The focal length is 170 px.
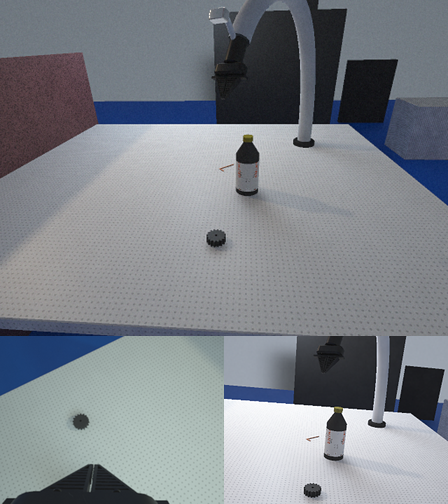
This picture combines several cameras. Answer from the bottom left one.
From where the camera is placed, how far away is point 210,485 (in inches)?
16.42

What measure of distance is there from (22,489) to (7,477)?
0.05 metres

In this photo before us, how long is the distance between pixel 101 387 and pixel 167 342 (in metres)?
0.28

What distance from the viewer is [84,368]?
55.1cm

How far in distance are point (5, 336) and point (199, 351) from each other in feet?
5.22

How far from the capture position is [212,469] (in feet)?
1.41

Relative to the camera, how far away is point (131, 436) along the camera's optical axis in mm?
465

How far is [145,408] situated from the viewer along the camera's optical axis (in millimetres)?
493

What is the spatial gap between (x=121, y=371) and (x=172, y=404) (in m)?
0.18

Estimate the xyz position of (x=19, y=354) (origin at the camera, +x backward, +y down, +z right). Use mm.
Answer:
(-1378, -534, -757)

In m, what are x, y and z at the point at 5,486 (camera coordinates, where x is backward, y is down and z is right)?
(-0.429, 0.166, -0.264)

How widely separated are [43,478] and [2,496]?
0.10 meters

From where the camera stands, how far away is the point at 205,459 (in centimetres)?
43.9

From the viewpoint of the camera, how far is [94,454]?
1.480 feet

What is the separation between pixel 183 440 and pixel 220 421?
0.383ft

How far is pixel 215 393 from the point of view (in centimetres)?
50.4

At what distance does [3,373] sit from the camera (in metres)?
1.32

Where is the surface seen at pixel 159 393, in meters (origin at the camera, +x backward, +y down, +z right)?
(-0.510, -0.079, 0.140)
